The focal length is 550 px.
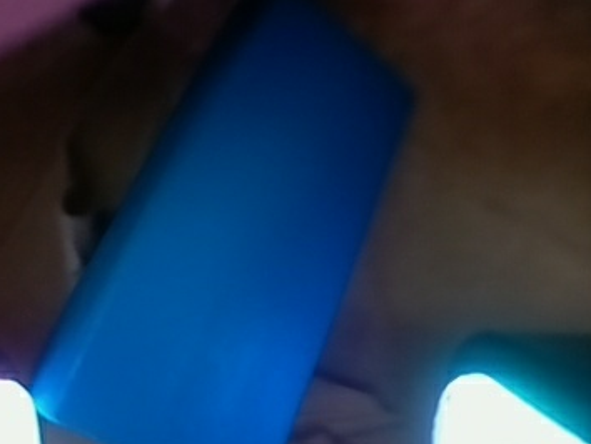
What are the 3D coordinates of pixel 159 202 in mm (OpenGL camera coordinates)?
(-20, 3, -82)

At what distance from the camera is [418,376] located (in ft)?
0.36

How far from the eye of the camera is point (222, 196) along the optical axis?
0.286ft

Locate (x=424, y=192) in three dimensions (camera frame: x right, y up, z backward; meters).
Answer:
(0.025, 0.006, -0.111)

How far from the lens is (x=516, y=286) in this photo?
111 millimetres

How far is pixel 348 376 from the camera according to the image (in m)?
0.11

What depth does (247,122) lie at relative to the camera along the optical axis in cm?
9.0

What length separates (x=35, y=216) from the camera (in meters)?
0.10

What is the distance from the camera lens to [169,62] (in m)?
0.10

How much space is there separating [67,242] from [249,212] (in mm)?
39

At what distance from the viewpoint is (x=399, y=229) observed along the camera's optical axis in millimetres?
111
